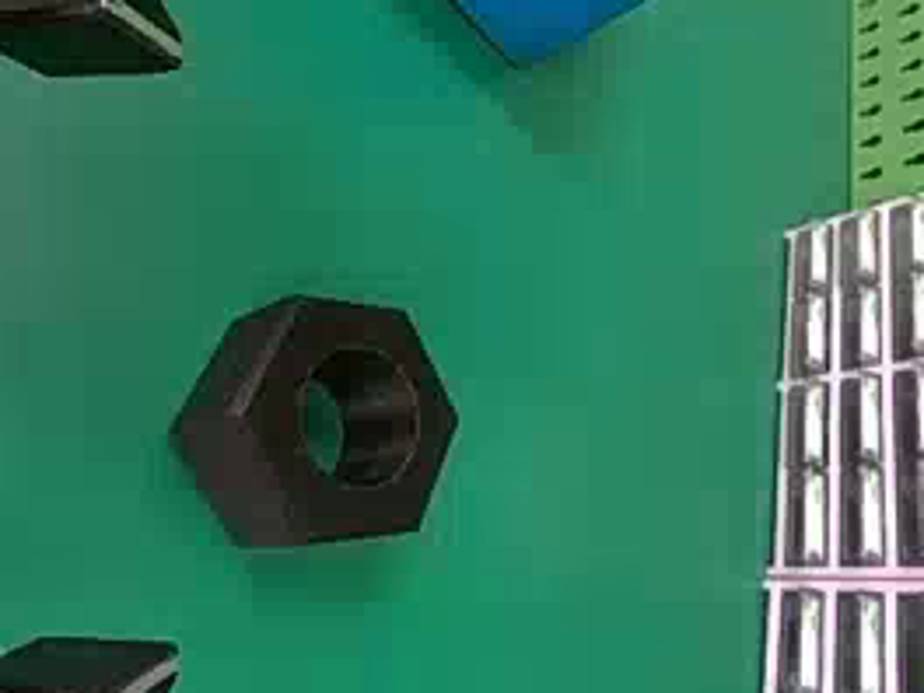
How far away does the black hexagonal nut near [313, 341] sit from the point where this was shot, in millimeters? The depth is 265 millimeters.
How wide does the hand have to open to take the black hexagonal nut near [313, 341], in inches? 3.9 inches wide.
